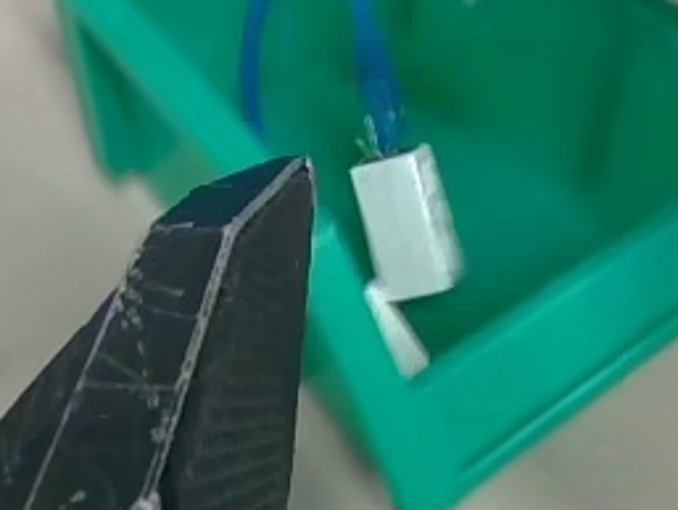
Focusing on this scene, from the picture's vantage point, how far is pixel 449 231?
25.5 cm

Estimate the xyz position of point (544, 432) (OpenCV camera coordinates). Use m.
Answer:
(0.043, 0.036, 0.218)

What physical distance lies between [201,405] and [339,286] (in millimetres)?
128

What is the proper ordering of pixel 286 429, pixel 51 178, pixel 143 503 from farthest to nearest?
pixel 51 178, pixel 286 429, pixel 143 503

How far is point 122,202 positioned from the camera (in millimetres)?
299

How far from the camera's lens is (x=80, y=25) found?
0.260 metres

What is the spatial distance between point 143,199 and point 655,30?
0.147m

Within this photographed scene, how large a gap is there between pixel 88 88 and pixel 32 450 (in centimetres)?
22.5

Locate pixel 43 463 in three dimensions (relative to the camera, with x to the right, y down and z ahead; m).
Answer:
(-0.017, 0.012, 0.066)

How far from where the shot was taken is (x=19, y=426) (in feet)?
0.227

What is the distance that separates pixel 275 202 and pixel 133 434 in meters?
0.030

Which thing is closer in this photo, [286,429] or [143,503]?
[143,503]

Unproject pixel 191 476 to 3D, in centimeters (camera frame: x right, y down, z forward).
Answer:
(-0.9, 1.3, 6.8)

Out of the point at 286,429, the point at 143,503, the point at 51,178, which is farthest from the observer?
the point at 51,178

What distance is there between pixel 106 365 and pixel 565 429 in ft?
0.624

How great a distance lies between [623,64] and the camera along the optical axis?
246mm

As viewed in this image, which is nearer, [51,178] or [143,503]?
[143,503]

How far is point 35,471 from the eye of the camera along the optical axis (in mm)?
66

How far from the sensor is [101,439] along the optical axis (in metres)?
0.066

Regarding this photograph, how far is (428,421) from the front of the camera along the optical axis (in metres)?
0.209

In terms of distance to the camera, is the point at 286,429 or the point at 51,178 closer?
the point at 286,429

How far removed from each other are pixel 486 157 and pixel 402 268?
2.17 inches

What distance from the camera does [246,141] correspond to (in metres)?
0.207
